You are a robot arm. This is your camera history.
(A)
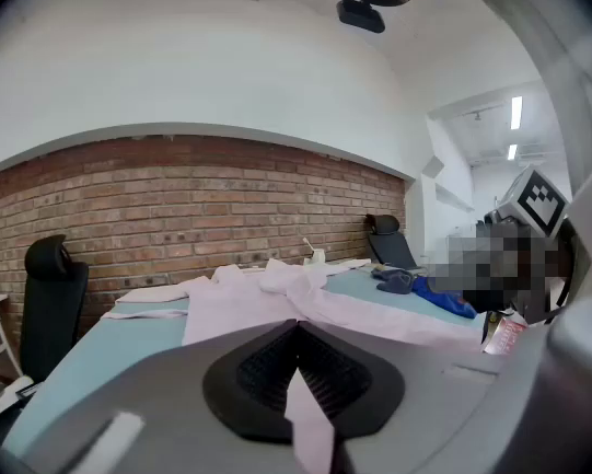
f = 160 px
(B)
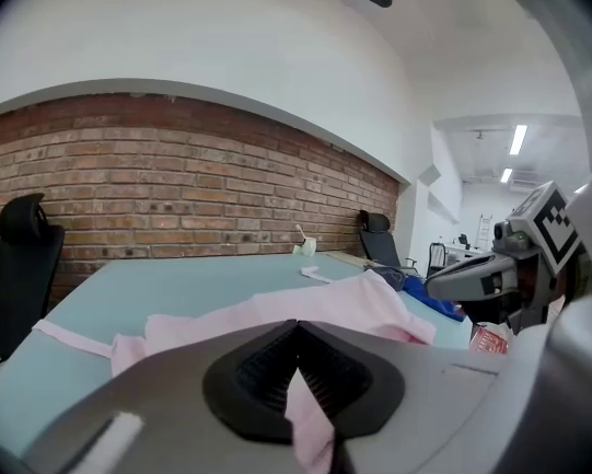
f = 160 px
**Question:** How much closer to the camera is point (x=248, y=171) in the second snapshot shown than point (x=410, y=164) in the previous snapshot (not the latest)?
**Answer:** 60.2 cm.

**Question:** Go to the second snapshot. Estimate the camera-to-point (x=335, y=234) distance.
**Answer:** 108.9 cm.

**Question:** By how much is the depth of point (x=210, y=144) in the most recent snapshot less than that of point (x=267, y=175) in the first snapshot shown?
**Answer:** 21.6 cm.

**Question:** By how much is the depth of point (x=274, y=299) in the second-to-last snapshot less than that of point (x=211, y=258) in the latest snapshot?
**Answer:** 16.6 cm.

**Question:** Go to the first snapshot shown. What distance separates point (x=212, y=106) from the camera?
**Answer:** 54.9 cm.

